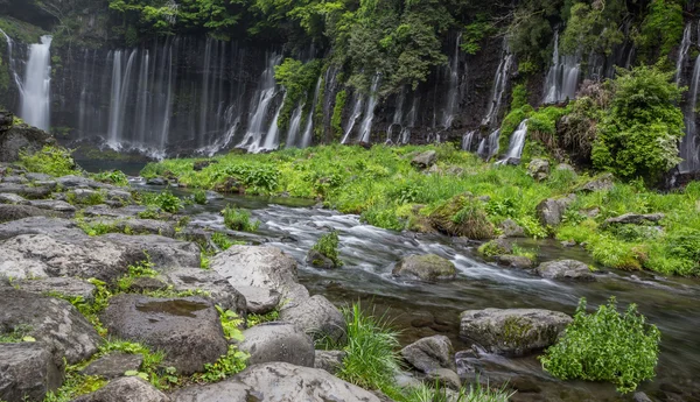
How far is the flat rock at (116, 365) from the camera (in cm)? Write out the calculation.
Edge pixels: (82, 373), (143, 357)
Physical size ≈ 38.0 cm
Size in the image = √((143 − 82)² + (373 − 357)²) = 63 px
Focal length ≈ 470 px
Depth = focal length × physical size ÷ size in the image = 470 × 38.0 ÷ 63 = 283.5 cm
